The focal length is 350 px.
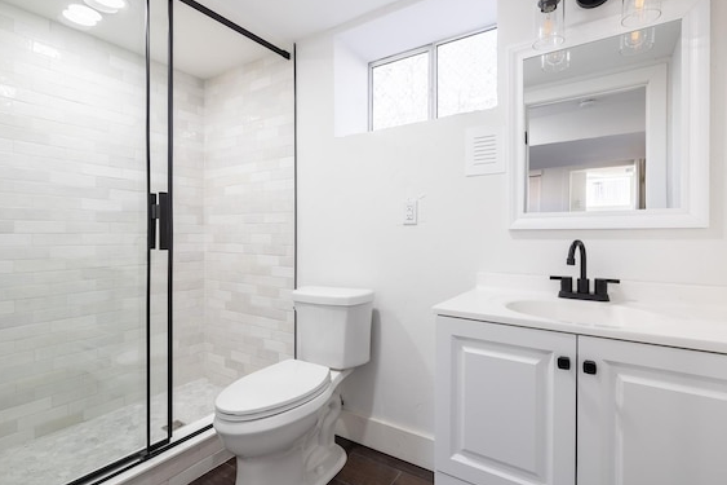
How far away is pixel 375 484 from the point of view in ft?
5.17

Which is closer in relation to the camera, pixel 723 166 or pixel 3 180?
pixel 723 166

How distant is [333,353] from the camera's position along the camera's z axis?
5.62ft

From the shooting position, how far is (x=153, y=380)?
5.43ft

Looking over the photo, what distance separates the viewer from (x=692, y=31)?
113cm

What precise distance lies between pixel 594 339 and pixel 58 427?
2.18 m

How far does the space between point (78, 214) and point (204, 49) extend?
1.27 m

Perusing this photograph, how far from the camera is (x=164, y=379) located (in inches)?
66.5

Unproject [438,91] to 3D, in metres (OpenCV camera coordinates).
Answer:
(0.43, -0.87, 2.00)

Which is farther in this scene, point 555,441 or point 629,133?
point 629,133

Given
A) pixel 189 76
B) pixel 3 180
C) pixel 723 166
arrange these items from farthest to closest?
pixel 189 76 → pixel 3 180 → pixel 723 166

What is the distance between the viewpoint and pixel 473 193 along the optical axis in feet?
5.12

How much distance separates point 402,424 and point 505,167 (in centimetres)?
132

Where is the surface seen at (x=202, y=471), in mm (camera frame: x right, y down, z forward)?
(-734, 1044, 1672)

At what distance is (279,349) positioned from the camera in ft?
7.39

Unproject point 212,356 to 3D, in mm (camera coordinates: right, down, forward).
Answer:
(-1071, 808, 2588)

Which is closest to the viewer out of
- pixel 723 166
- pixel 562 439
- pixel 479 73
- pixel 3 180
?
pixel 562 439

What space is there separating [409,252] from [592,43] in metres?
1.12

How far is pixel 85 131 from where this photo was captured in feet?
5.34

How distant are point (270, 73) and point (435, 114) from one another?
1.10 metres

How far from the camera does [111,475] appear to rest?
141 centimetres

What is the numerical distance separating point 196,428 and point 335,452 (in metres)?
0.67

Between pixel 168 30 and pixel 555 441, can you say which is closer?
pixel 555 441
